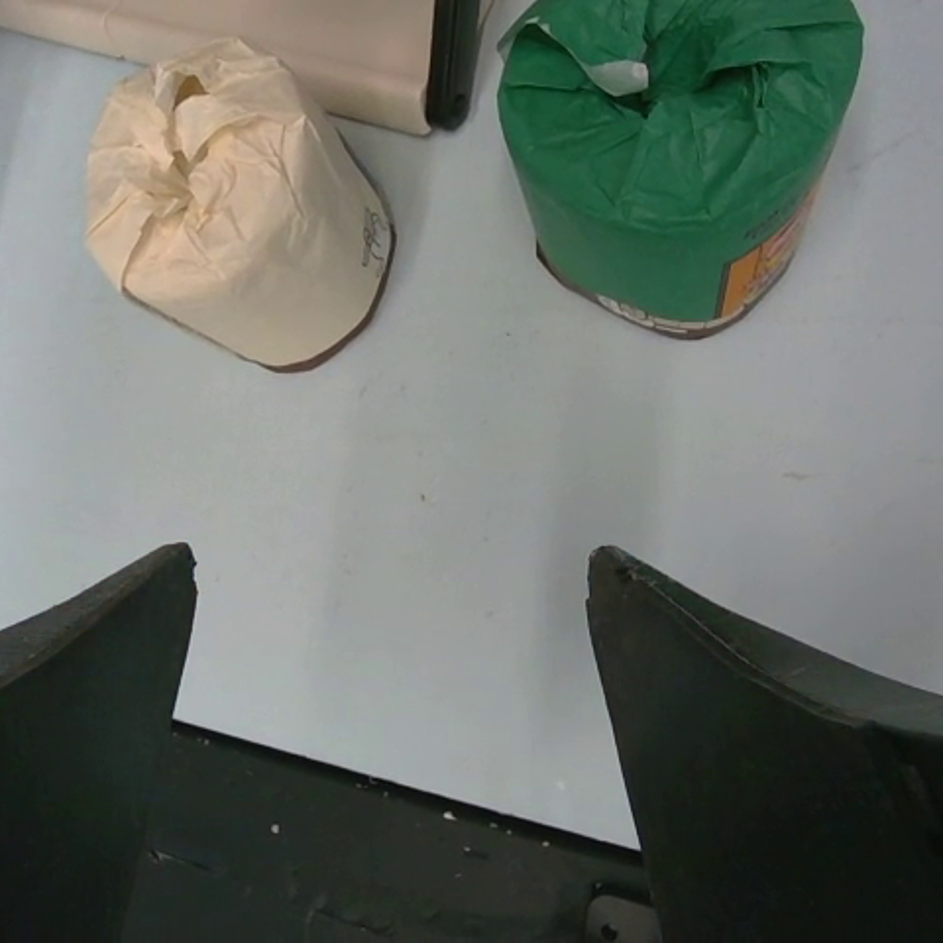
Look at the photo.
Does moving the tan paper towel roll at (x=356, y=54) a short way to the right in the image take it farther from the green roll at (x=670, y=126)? no
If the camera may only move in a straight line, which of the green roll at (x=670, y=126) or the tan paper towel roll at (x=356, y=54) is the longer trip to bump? the tan paper towel roll
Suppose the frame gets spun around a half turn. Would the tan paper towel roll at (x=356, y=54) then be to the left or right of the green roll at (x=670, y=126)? right
